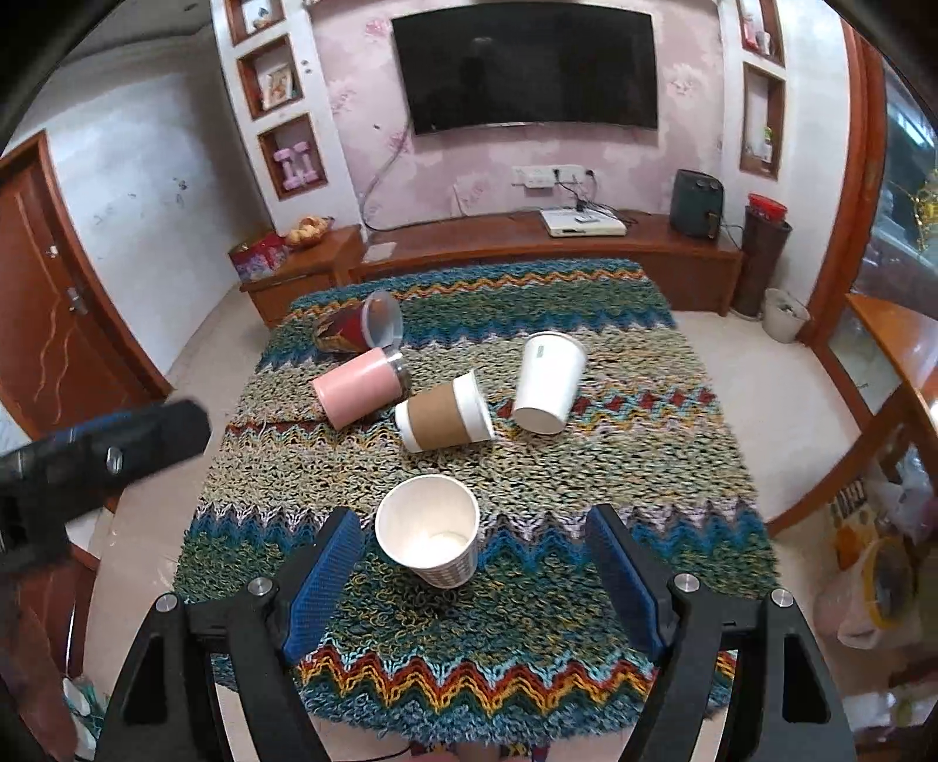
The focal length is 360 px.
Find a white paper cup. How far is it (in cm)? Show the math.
Pixel: (555, 358)
Edges: (540, 433), (559, 332)
Size in the image = sqrt((559 - 540)^2 + (433 - 332)^2) = 103 px
True size: about 10.2 cm
Distance = focal length * true size / size in the image = 360 * 10.2 / 103 = 35.7 cm
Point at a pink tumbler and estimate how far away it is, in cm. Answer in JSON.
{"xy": [369, 382], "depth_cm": 37.7}
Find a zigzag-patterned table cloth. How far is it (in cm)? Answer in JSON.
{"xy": [522, 655], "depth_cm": 23.5}
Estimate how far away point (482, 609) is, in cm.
26.3
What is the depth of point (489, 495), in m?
0.330
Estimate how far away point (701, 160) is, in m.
1.160
